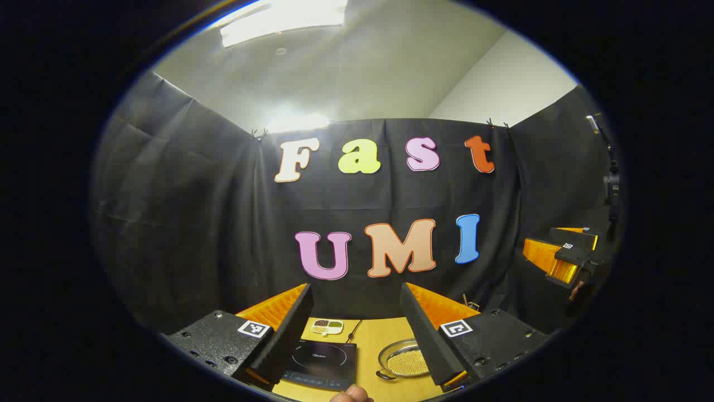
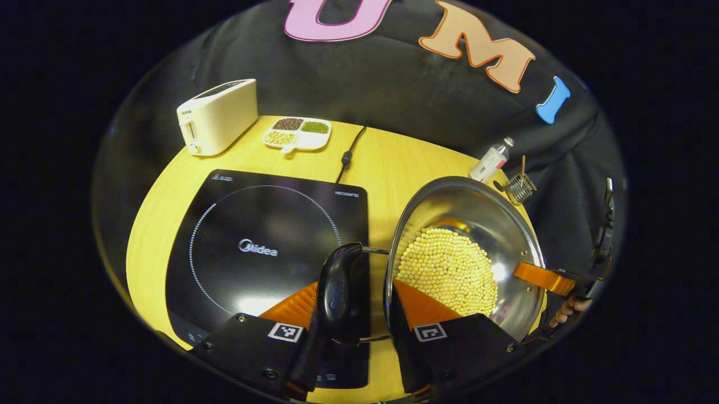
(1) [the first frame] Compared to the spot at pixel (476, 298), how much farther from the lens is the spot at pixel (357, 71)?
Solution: 41.9 centimetres
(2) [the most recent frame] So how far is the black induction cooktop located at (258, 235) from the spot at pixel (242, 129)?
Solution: 34.6 centimetres
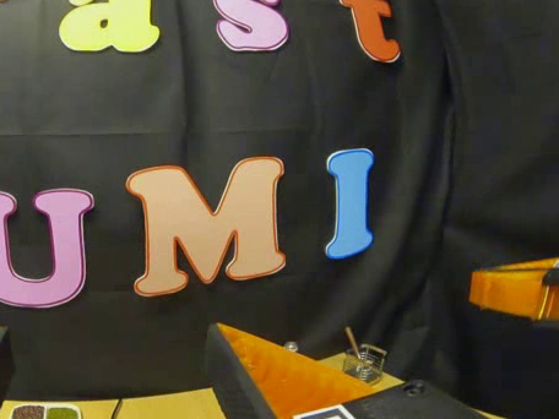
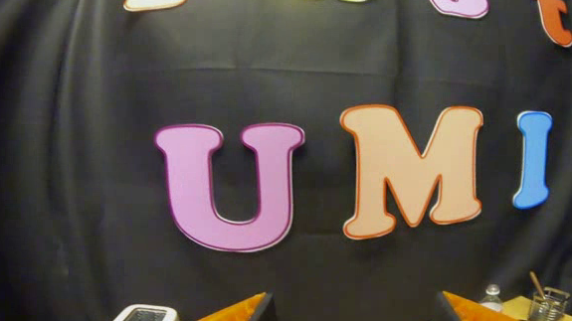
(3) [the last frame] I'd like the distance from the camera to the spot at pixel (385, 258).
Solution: 63.4 centimetres
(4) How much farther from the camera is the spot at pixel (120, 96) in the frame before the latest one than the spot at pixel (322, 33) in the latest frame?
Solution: 9.2 centimetres
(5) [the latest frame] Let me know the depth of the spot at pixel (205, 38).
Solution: 61.5 centimetres
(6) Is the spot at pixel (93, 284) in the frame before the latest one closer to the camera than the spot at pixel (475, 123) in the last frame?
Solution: no
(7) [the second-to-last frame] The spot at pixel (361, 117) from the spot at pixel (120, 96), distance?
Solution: 59.6 centimetres
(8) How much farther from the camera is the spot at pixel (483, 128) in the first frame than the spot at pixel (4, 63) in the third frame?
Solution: 24.1 centimetres
